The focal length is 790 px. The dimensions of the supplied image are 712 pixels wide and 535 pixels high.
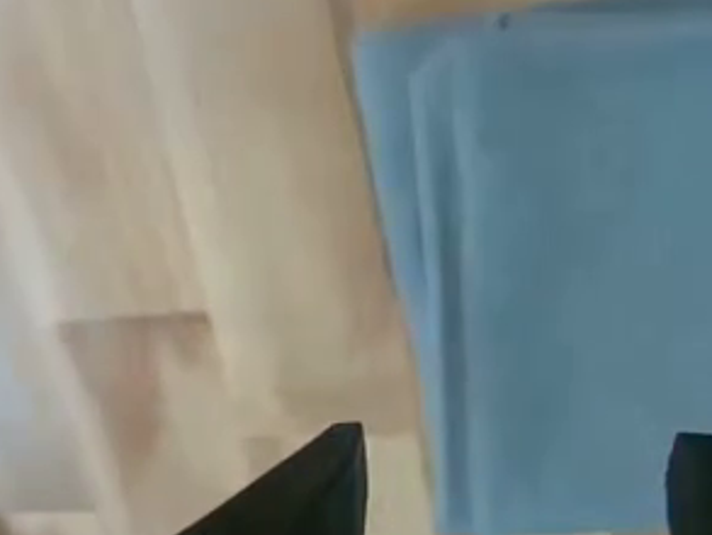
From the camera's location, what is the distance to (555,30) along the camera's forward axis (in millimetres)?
135

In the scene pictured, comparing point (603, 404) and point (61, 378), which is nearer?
point (603, 404)

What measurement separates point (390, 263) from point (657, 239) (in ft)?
0.18

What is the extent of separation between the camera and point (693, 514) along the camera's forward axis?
91mm

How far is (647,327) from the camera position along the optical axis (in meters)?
0.15

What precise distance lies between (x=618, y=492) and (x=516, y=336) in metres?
0.05

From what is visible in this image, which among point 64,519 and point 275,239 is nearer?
point 275,239

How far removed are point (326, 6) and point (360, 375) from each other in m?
0.08

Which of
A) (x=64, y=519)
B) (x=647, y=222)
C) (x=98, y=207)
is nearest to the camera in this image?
(x=647, y=222)

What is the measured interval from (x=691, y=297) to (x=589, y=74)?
0.05 meters

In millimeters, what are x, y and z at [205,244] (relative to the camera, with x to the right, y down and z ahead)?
(-32, -5, 176)

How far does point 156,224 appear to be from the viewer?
0.579 feet

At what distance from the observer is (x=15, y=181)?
0.18 meters

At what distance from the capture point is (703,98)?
13.3cm

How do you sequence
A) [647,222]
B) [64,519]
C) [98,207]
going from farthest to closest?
[64,519], [98,207], [647,222]

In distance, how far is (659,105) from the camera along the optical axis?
135 mm

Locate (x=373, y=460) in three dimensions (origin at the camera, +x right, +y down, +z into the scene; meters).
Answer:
(0.004, 0.047, 0.190)

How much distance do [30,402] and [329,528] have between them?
14.3 centimetres

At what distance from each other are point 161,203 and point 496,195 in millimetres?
73

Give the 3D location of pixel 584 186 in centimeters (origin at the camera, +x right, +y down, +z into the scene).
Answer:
(4.2, -1.5, 14.3)

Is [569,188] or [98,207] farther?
[98,207]

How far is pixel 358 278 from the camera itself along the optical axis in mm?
171

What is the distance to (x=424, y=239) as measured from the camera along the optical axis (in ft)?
0.51
